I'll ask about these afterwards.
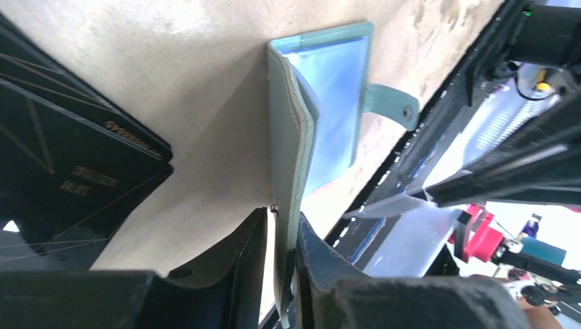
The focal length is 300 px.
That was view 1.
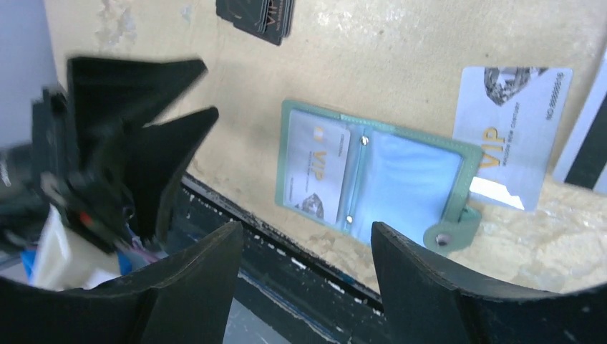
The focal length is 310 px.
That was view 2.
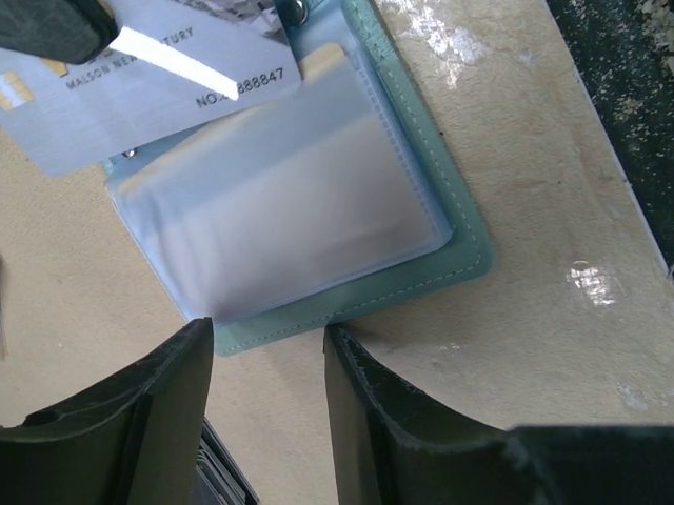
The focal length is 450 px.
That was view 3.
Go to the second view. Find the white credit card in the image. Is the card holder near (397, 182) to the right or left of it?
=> left
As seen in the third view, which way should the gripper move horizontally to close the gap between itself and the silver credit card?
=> left
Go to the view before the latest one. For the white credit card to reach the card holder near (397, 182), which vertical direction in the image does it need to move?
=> down
